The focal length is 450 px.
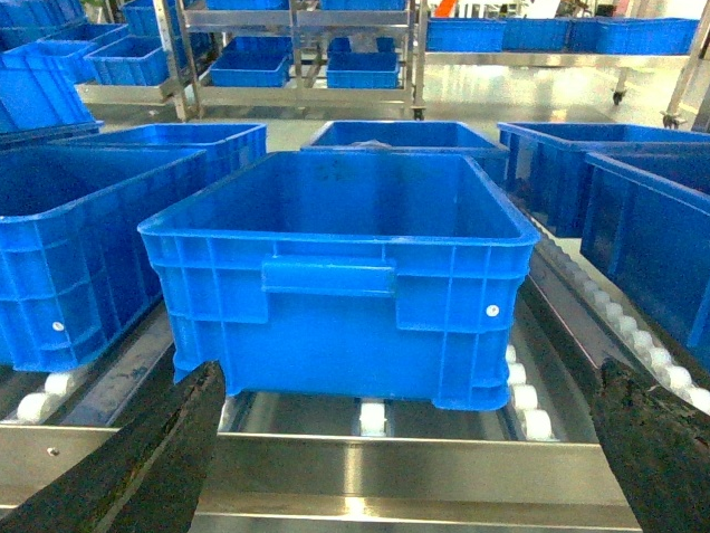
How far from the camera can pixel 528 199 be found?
3.141ft

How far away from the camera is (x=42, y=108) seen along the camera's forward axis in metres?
1.015

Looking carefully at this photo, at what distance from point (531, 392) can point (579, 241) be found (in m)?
0.541

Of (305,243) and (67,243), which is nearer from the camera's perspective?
(305,243)

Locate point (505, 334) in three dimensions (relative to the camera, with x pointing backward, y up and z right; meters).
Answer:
(-0.364, -0.056, 0.123)

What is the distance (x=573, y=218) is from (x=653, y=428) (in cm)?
79.4

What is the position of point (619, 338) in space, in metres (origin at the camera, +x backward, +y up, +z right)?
(-0.538, -0.088, 0.323)

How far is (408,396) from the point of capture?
393 mm

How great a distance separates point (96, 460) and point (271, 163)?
2.195ft

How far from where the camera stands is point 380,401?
1.334 feet

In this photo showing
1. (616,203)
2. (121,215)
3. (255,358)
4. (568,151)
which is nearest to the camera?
(255,358)

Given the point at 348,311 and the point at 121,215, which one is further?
the point at 121,215

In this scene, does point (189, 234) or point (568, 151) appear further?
point (568, 151)

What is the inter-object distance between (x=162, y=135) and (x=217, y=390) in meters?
1.157

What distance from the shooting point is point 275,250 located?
1.113ft

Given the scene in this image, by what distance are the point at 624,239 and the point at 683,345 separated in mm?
187

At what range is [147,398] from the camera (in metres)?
0.407

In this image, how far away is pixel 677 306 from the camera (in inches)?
20.11

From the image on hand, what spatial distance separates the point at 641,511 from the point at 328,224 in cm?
70.6

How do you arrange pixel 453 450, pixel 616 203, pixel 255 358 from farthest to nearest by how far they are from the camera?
pixel 616 203 → pixel 255 358 → pixel 453 450

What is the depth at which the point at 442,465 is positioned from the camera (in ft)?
1.118

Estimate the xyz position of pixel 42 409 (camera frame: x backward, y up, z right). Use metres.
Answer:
(-0.408, -0.131, -0.284)

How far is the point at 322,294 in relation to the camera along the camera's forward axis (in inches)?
14.01
